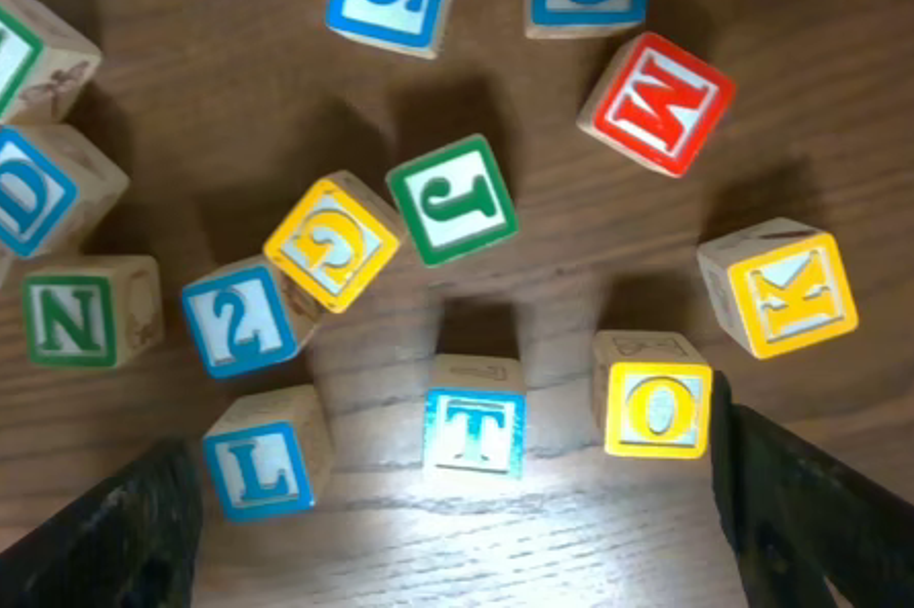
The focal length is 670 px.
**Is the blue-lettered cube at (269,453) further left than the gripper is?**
Yes

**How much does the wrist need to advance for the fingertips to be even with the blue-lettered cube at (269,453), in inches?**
I'd say 3.5 inches.

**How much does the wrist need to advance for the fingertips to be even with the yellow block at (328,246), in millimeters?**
The yellow block at (328,246): 104 millimeters.

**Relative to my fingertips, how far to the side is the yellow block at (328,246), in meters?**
0.032 meters left, roughly.

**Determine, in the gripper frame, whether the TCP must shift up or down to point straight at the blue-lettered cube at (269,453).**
Go down.

